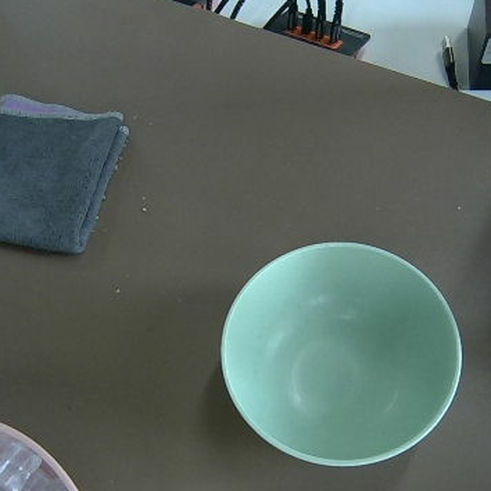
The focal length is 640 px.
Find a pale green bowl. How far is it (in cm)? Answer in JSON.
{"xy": [340, 339], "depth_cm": 41.2}
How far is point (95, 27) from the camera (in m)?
0.56
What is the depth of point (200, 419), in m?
0.42
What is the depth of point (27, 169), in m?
0.50
